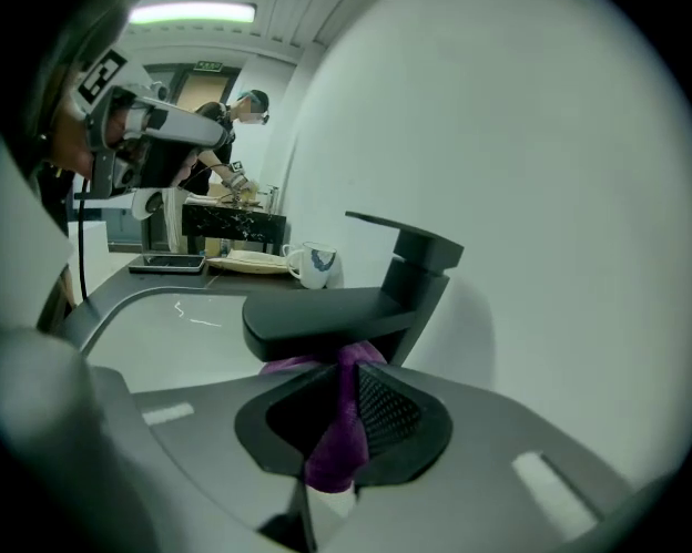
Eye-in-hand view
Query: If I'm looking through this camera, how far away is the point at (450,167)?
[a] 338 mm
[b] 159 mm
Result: b
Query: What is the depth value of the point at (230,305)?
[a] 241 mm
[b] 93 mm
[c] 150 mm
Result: a
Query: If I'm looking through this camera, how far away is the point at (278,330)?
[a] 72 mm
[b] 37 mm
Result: a
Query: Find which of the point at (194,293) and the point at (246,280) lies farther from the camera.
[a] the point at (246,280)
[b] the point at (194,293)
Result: a
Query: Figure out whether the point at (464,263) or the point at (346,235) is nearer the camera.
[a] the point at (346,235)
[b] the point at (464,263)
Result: b
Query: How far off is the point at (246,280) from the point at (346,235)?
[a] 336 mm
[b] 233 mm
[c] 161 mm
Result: b
